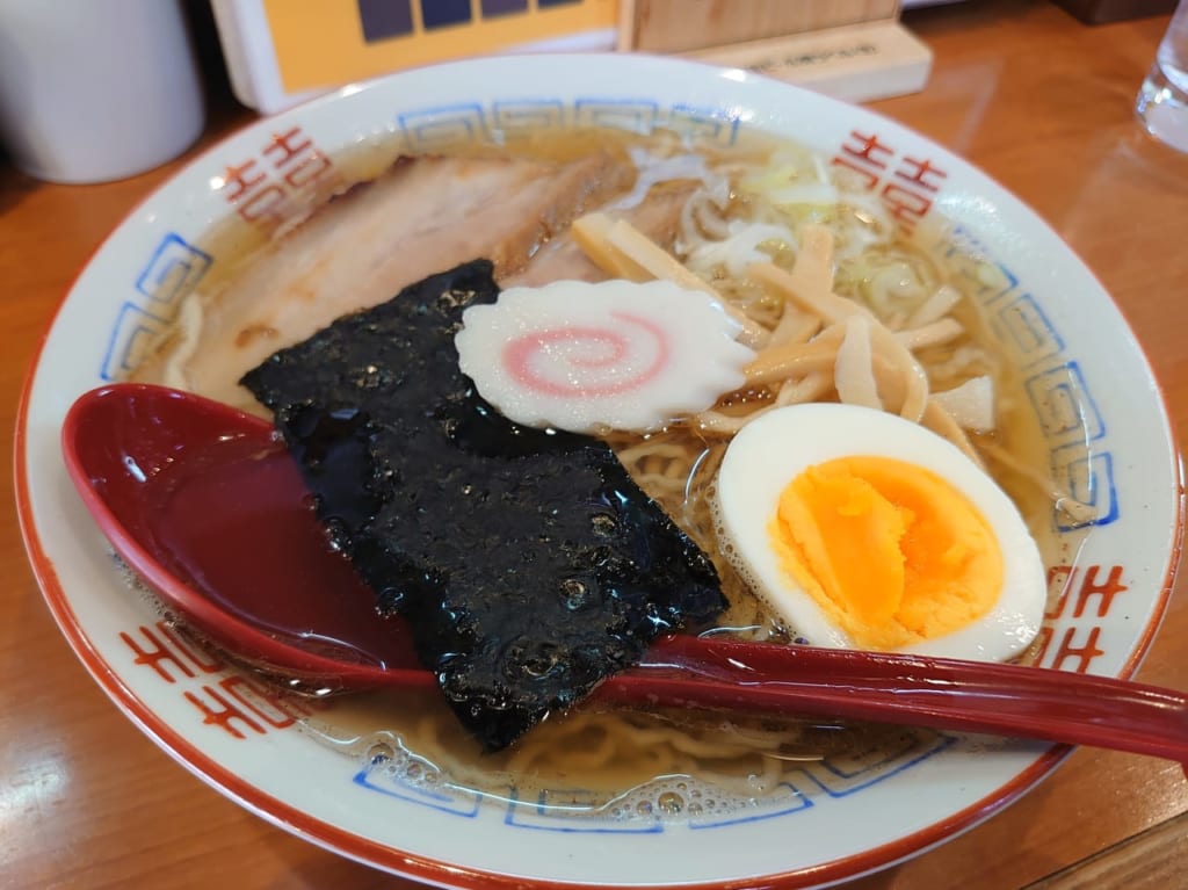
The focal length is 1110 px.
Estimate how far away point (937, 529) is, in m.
0.17
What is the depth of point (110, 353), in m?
0.18
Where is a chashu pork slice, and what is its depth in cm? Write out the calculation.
Location: (379, 257)
Opposite edges: (137, 375), (603, 153)
Apparent size = sqrt((603 - 137)^2 + (375 - 153)^2) = 516 px
True size ≈ 10.1 cm
Depth = focal length * true size / apparent size = 1110 * 10.1 / 516 = 21.7 cm
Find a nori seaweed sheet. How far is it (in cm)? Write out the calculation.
Location: (478, 513)
Opposite edges: (313, 335), (621, 666)
Apparent size = sqrt((621 - 313)^2 + (666 - 335)^2) = 452 px
True size ≈ 6.9 cm
Depth = focal length * true size / apparent size = 1110 * 6.9 / 452 = 16.9 cm
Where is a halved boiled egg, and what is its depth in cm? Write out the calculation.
Location: (877, 535)
Opposite edges: (725, 458), (1041, 615)
Apparent size = sqrt((1041 - 725)^2 + (615 - 458)^2) = 353 px
True size ≈ 5.3 cm
Depth = focal length * true size / apparent size = 1110 * 5.3 / 353 = 16.7 cm
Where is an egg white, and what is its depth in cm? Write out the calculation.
Location: (885, 439)
Opposite edges: (726, 455), (1044, 600)
Apparent size = sqrt((1044 - 726)^2 + (600 - 455)^2) = 349 px
True size ≈ 5.4 cm
Depth = focal length * true size / apparent size = 1110 * 5.4 / 349 = 17.2 cm
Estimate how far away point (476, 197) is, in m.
0.23
